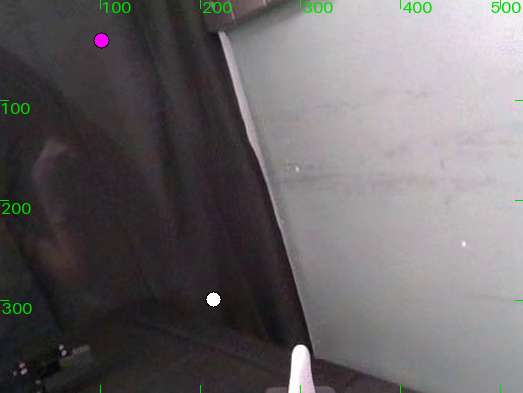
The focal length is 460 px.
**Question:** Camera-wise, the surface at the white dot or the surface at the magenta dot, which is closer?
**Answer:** the surface at the magenta dot

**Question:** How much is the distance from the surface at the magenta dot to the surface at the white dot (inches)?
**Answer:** 22.8 inches

